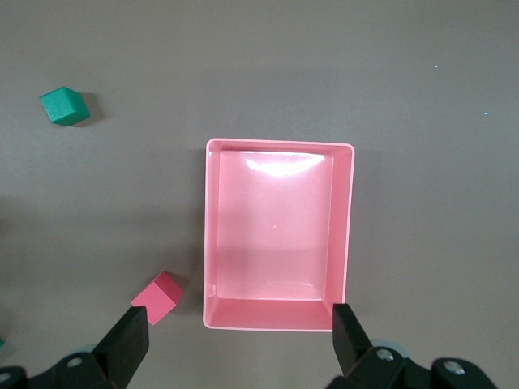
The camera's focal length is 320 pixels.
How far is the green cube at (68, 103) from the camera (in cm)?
55.6
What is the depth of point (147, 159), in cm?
60.3
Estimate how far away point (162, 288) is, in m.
0.573
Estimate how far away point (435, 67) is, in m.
0.592
